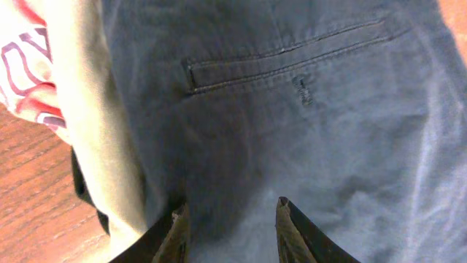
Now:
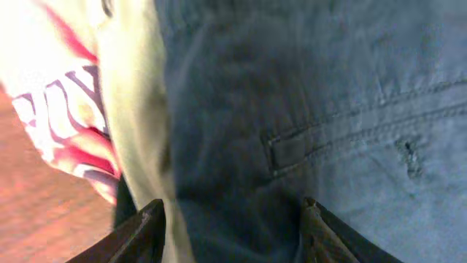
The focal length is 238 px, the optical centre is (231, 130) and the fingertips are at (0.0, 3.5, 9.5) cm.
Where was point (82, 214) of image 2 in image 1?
[47, 157]
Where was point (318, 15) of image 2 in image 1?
out of view
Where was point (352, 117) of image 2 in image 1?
[261, 60]
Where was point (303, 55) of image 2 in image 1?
[218, 8]
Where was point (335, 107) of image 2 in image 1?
[246, 51]
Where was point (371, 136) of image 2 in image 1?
[275, 76]
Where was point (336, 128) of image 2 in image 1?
[248, 67]
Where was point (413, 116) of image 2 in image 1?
[304, 60]
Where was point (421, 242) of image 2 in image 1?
[313, 154]
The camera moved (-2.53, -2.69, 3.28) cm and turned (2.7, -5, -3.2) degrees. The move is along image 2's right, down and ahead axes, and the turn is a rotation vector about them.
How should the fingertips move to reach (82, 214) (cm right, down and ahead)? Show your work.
Same point in image 1: (47, 157)
Lens distortion: small
Without the rotation = (47, 157) rotated by (-2.7, 5, 3.2) degrees = (76, 157)
Shift in y = 157 - 214 = -57 px
Pixels from centre = 157 - 130 = 27 px
Depth = (focal length * move down - pixels from centre * move ahead) / shift = (238 * (-2.69) - 27 * 3.28) / (-57) = (-640.22 - 88.56) / (-57) = -728.78 / (-57) = 12.8 cm
Right of the camera = (x - centre x) * depth / focal length = (82 - 231) * 12.8 / 238 = -8.0 cm
Down from the camera = (y - centre y) * depth / focal length = (214 - 130) * 12.8 / 238 = 4.5 cm
Offset = (right, down, depth) - fingertips = (-8.0, 4.5, 12.8) - (0.0, 3.5, 9.5) = (-8.0, 1.0, 3.3) cm
Is that point where the fingertips would close? no
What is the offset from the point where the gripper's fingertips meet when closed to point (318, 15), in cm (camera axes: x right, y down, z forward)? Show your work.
Same point in image 1: out of view, so can't triangulate
Depth by eye: about 11.4 cm
Right of the camera = (x - centre x) * depth / focal length = (318 - 231) * 11.4 / 238 = 4.2 cm
Down from the camera = (y - centre y) * depth / focal length = (15 - 130) * 11.4 / 238 = -5.5 cm
Offset = (right, down, depth) - fingertips = (4.2, -5.5, 11.4) - (0.0, 3.5, 9.5) = (4.2, -9.0, 1.9) cm
Is that point where the fingertips would close? no
